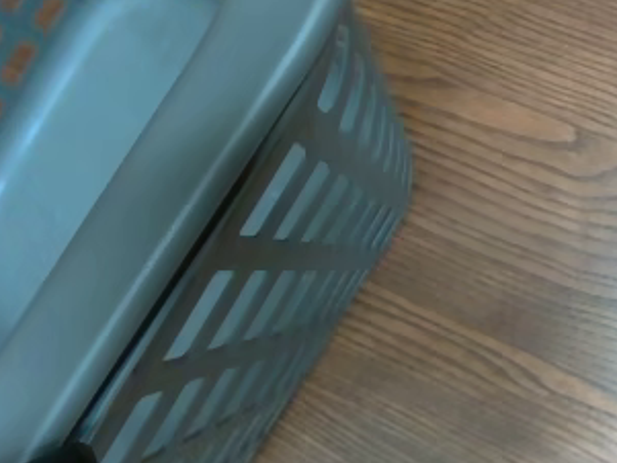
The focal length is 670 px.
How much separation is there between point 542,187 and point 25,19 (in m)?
0.299

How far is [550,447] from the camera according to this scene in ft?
1.087

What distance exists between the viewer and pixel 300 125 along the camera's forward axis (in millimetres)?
160

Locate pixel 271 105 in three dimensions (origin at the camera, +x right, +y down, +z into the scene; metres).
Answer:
(-0.005, -0.019, 0.101)

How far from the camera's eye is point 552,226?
0.343m

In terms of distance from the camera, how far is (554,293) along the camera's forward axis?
0.339 metres

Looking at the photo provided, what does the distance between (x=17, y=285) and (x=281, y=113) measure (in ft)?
1.235

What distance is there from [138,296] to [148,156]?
0.021 m

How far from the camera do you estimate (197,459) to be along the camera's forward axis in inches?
10.00

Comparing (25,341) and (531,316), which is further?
(531,316)

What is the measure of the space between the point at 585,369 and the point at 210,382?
0.211 m

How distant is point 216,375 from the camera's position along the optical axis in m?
0.217

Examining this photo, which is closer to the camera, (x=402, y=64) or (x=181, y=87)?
(x=181, y=87)

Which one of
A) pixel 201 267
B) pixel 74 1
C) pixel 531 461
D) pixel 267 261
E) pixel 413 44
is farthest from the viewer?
pixel 74 1

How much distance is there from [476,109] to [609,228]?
0.325 ft

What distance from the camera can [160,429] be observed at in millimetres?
197

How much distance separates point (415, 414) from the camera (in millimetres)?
360

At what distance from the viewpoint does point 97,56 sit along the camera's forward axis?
0.432m

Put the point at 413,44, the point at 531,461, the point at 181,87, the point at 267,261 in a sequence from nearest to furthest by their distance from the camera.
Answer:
the point at 181,87 < the point at 267,261 < the point at 531,461 < the point at 413,44

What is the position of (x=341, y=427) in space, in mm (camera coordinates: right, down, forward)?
(19, 110, 375)

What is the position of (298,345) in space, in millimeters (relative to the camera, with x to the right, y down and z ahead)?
(-3, 50, 299)

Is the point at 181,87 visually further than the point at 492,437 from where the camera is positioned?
No

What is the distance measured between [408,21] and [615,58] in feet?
0.393
